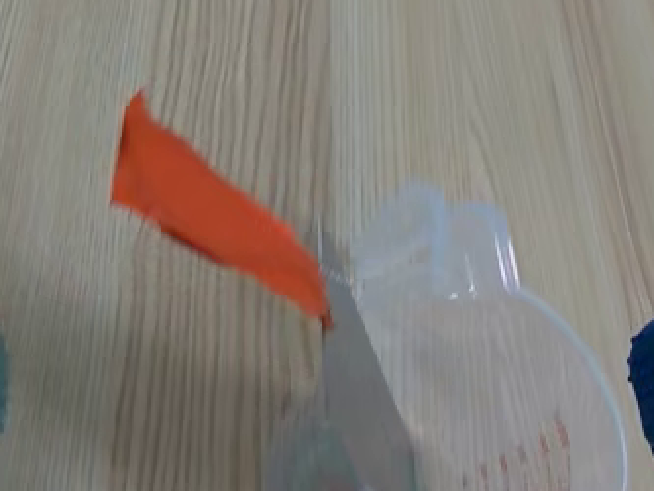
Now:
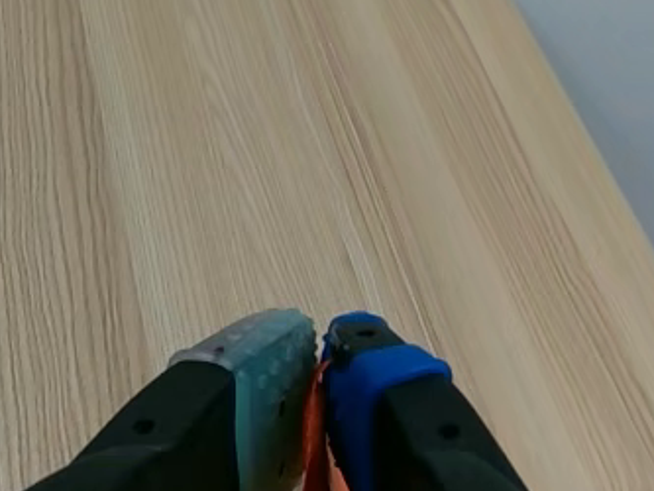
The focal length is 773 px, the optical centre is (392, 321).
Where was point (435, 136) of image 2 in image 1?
[653, 21]
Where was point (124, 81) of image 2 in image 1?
out of view
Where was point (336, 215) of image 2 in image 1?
[549, 44]
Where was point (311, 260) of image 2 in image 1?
[517, 74]
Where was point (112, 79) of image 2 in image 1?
out of view
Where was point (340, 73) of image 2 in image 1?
out of view
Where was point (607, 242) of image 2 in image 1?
out of view
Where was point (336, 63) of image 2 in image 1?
out of view
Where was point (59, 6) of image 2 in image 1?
out of view
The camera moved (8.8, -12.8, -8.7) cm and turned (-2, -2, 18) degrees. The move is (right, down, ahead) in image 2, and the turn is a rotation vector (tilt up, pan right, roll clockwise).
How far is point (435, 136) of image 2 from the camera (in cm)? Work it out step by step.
In image 1: (653, 21)
Lens distortion: small
With the camera's turn undone = (653, 21) rotated by (2, 2, -18) degrees = (574, -86)
Parallax in y = -86 - 136 = -222 px
Pixels from centre = -86 - 321 = -407 px
Depth = (focal length * move down - pixels from centre * move ahead) / parallax = (773 * (-12.8) - (-407) * (-8.7)) / (-222) = (-9894.4 - 3540.9) / (-222) = -13435.3 / (-222) = 60.5 cm
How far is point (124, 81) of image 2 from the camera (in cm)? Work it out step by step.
In image 1: out of view, so can't triangulate
Depth by eye: about 53.6 cm
